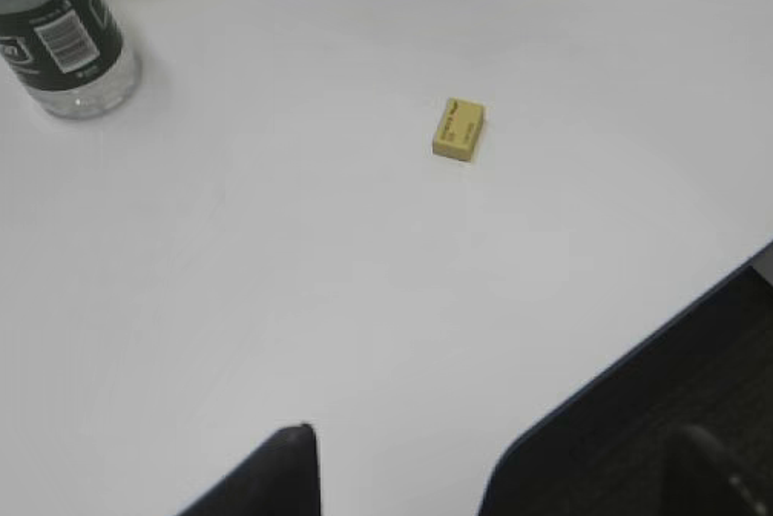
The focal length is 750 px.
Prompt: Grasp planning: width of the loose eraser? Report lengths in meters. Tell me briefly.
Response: Looks like 0.022 metres.

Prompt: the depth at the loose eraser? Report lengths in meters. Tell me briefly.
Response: It's roughly 0.401 metres from the lens.

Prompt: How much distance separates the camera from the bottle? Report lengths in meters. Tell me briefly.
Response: 0.347 metres.

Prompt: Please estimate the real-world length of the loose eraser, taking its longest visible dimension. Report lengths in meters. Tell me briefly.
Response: Roughly 0.034 metres at its longest.

